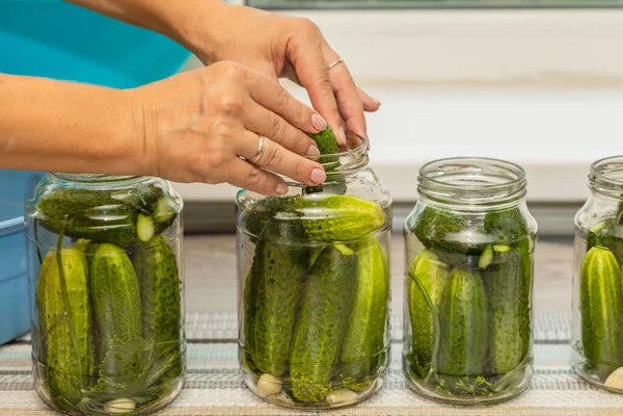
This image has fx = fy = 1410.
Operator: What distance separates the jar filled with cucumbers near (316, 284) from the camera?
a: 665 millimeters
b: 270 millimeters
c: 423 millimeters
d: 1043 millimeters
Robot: d: 1043 millimeters
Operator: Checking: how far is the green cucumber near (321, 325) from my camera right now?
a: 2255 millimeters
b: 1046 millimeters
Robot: b: 1046 millimeters
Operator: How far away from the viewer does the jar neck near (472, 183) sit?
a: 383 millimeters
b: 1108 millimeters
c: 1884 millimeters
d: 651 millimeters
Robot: b: 1108 millimeters
